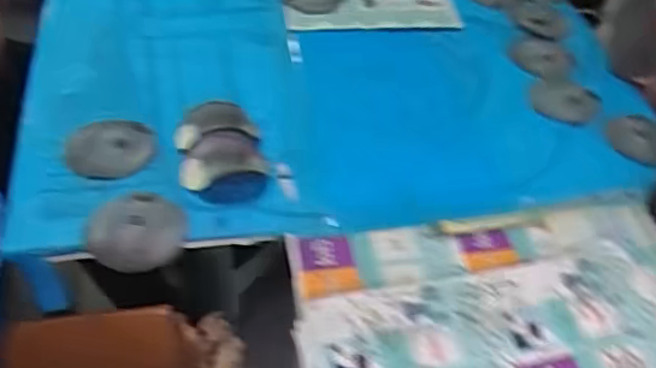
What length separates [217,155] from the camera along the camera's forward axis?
3.932ft

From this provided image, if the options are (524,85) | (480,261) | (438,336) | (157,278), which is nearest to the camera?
(438,336)

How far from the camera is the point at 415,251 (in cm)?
107.9

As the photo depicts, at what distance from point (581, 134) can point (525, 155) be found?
0.16 m

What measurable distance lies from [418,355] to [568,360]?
214 mm

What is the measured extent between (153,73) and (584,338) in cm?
97.5

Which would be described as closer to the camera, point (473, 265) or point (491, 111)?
point (473, 265)

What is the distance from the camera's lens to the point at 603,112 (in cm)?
135.6

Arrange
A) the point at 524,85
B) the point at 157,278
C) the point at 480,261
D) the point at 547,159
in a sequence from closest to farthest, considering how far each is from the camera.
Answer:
the point at 480,261
the point at 547,159
the point at 524,85
the point at 157,278

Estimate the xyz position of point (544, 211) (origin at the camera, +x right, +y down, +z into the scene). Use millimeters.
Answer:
(376, 47, 1181)

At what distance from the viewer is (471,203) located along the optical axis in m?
1.29

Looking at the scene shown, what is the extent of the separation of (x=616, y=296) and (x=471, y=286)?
228mm

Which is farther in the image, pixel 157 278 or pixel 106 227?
pixel 157 278

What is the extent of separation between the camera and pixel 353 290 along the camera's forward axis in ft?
3.39

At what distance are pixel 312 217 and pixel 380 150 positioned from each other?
293 mm

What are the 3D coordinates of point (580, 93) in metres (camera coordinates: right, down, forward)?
(0.521, -0.187, 1.397)

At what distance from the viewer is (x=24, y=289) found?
121.3 cm

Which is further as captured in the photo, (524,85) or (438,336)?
(524,85)

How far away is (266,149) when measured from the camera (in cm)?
124.8

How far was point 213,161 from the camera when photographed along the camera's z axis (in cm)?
119.5

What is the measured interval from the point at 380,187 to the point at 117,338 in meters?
0.54

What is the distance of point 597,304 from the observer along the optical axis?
40.45 inches

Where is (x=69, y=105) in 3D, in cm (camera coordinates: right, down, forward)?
(-49.2, -15.0, 136.2)
